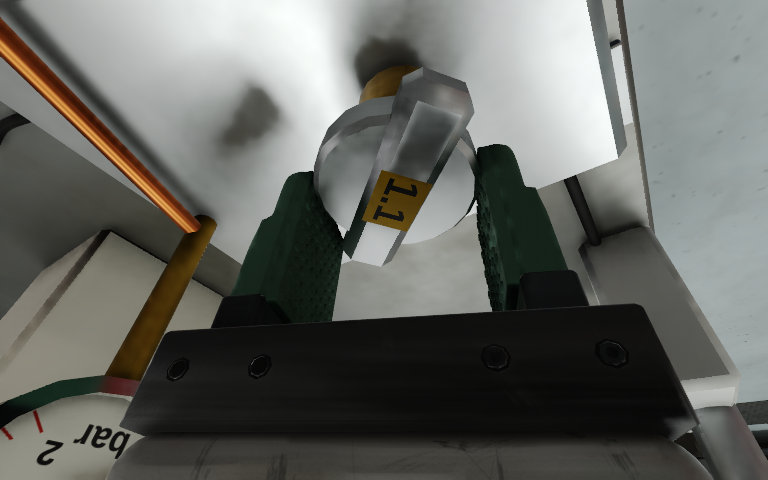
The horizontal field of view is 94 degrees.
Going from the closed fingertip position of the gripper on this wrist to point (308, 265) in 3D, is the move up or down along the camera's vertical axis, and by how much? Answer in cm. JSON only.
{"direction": "down", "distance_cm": 2.2}

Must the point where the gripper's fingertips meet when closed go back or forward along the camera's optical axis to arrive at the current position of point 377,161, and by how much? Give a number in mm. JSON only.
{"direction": "back", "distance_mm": 25}

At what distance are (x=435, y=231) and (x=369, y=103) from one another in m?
0.049

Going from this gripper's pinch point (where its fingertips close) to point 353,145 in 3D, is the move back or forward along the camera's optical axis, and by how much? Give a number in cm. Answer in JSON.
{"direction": "back", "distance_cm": 2.8}

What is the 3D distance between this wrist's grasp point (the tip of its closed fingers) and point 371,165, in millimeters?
27

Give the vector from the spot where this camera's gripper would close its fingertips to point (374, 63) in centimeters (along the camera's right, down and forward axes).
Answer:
(-1.0, -5.6, 1.2)

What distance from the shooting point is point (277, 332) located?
7.2 centimetres

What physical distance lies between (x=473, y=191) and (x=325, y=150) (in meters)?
0.047

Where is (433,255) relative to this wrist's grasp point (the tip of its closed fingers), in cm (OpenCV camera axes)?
(3.6, 2.8, 17.9)

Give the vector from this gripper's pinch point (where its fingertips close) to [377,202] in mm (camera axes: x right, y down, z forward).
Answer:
(-8, 2, -18)

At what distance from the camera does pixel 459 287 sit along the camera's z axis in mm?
343

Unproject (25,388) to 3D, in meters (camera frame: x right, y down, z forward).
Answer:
(-0.226, 0.094, 0.225)

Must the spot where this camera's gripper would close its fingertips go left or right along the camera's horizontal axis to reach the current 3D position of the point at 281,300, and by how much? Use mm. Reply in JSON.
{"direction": "left", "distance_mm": 32}

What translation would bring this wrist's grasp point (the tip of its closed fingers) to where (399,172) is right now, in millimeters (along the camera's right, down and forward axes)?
(-2, -5, -27)

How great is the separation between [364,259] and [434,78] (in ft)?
0.227

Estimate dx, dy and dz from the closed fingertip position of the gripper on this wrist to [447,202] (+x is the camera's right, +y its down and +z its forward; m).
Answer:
(0.014, 0.002, -0.014)

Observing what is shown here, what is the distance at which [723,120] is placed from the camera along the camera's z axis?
109.3 cm

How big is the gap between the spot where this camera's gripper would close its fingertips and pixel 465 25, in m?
0.068

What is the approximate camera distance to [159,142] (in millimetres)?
176

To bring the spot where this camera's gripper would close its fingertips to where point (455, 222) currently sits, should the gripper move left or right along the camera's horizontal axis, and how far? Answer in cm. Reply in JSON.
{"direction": "right", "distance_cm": 1.8}
